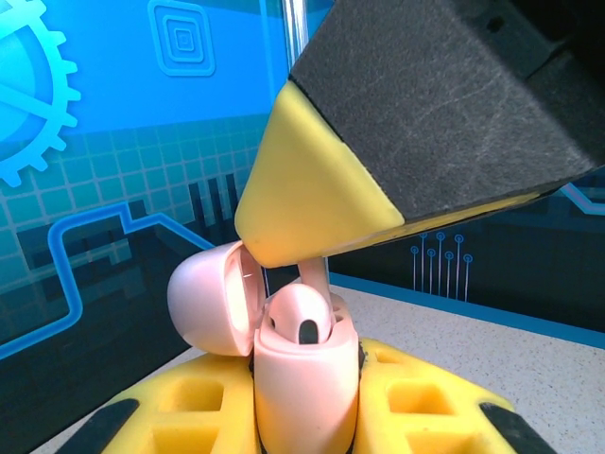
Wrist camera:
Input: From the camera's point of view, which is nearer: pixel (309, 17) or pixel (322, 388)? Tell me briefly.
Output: Pretty sure it's pixel (322, 388).
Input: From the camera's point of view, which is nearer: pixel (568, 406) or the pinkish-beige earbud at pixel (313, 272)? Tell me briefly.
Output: Pretty sure it's the pinkish-beige earbud at pixel (313, 272).
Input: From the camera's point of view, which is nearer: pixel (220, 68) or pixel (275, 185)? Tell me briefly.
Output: Pretty sure it's pixel (275, 185).
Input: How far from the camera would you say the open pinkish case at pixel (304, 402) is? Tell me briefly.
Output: Estimated at 6 centimeters.
